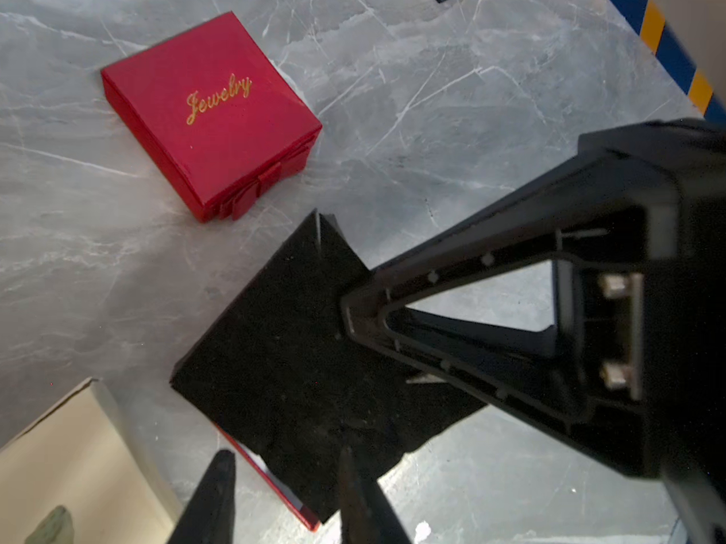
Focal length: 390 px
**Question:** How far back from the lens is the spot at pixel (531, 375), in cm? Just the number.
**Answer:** 12.0

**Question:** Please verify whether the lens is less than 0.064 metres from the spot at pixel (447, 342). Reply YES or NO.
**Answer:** NO

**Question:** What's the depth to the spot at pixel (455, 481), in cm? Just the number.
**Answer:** 23.0

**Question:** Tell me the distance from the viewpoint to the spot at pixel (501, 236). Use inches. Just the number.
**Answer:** 4.0

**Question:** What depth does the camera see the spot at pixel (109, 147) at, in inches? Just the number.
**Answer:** 7.1

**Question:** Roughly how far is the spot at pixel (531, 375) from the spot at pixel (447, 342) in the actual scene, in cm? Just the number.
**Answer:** 2.3

